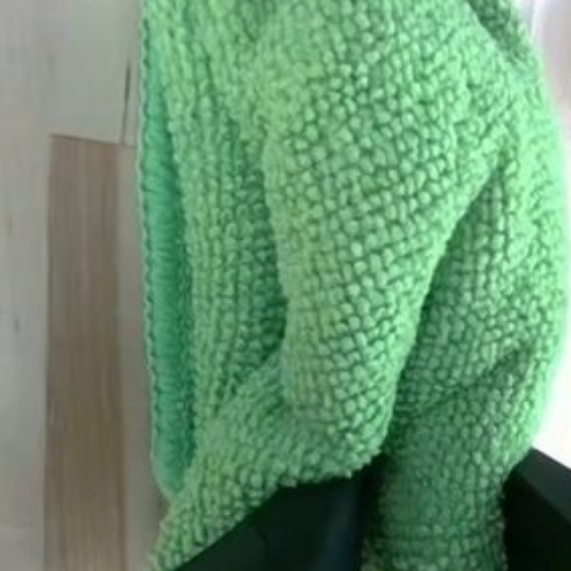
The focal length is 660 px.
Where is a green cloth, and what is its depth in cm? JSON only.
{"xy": [354, 202], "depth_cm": 8.0}
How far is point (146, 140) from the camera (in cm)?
8.6
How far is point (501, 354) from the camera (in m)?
0.091
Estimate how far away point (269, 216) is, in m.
0.089
